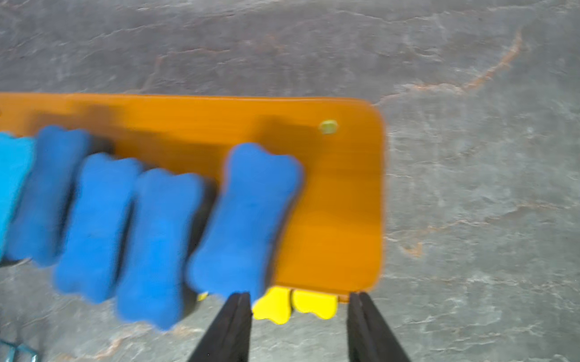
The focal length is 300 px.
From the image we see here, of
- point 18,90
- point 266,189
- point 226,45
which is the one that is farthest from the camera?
point 18,90

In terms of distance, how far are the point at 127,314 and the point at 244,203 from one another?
0.259 ft

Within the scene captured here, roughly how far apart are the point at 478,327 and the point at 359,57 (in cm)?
26.2

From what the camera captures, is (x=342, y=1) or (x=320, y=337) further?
(x=342, y=1)

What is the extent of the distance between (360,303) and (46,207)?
0.175 metres

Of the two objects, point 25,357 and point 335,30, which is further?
point 25,357

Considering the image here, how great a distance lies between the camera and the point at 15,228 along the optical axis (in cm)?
17.4

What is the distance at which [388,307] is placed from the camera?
0.289 metres

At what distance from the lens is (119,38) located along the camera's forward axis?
0.372 m

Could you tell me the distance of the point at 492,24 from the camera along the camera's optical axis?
289mm

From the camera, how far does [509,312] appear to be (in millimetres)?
271

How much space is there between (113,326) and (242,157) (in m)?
0.291

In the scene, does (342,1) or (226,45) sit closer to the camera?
(342,1)

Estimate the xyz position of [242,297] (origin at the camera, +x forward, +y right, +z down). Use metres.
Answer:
(0.101, -0.015, 0.034)

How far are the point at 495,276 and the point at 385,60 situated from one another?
0.216 metres

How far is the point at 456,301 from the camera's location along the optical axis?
0.279m

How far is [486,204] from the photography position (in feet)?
0.915

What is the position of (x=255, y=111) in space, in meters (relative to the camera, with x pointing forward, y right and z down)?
(0.174, -0.020, -0.039)

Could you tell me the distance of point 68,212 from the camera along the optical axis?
174 mm

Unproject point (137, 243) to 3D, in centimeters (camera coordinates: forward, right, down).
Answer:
(16.1, -7.9, 2.9)

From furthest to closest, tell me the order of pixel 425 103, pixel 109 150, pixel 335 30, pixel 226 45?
pixel 226 45, pixel 335 30, pixel 425 103, pixel 109 150

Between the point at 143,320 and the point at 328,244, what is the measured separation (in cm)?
9.8

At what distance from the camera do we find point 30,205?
172 mm
